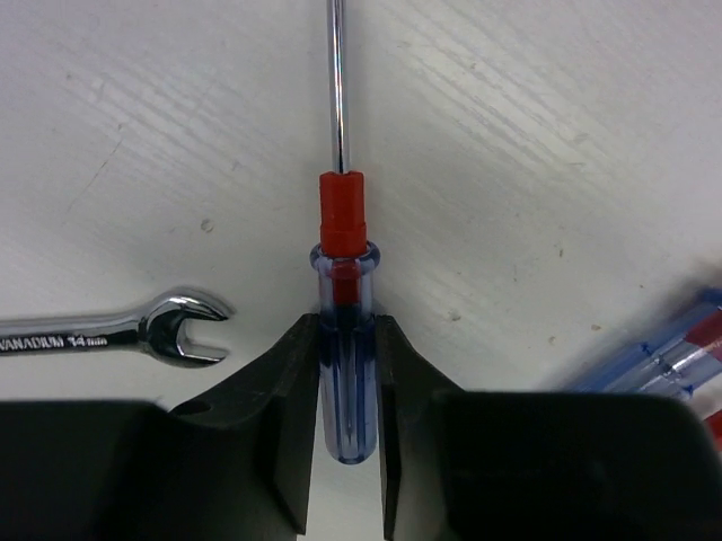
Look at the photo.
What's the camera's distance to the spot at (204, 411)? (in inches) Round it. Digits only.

3

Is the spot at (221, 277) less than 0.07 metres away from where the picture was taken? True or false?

False

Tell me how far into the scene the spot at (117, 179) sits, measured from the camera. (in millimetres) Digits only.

128

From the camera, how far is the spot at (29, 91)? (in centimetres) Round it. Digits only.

12

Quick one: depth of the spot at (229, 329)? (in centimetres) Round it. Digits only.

15

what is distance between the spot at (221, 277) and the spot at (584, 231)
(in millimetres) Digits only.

118

